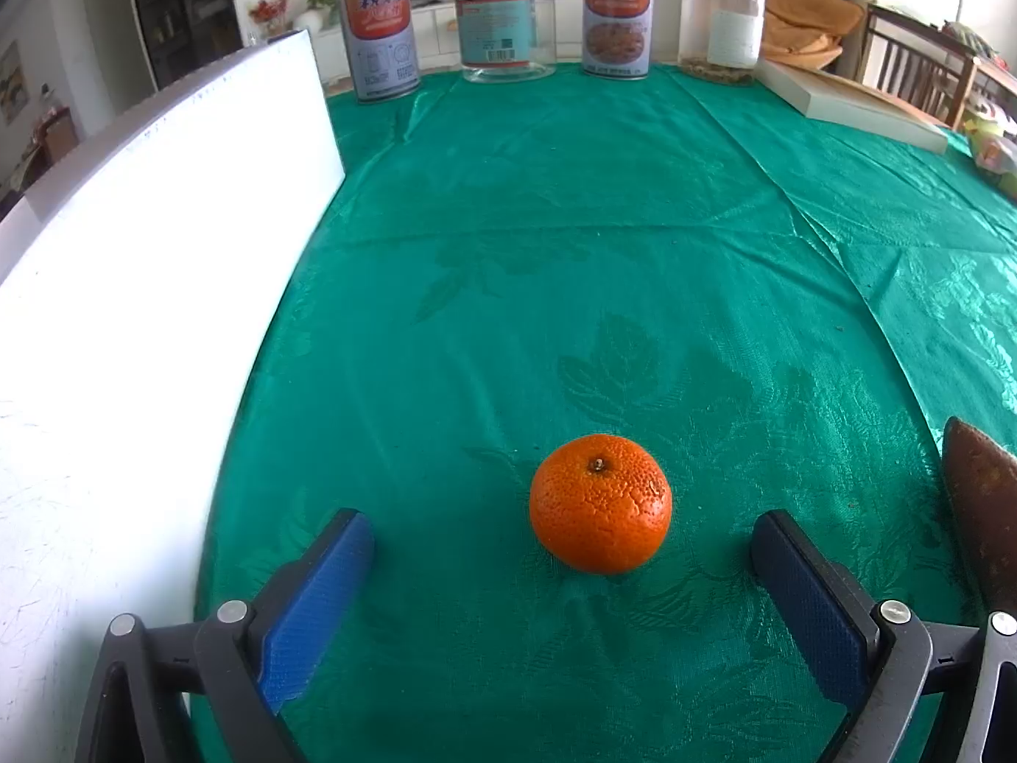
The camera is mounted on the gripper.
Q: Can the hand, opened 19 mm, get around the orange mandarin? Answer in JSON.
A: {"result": false}
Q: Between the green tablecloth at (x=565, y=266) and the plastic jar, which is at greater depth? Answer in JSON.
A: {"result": "plastic jar"}
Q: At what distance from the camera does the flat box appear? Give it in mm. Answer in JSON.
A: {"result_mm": 301}
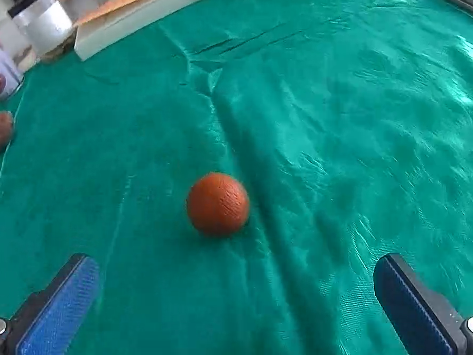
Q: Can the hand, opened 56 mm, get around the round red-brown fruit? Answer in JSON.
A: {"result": true}
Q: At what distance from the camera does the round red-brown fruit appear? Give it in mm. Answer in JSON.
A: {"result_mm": 159}
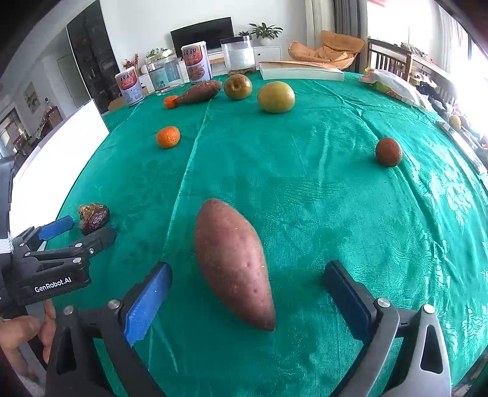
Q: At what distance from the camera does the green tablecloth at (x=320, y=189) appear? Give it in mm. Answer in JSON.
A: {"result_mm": 154}
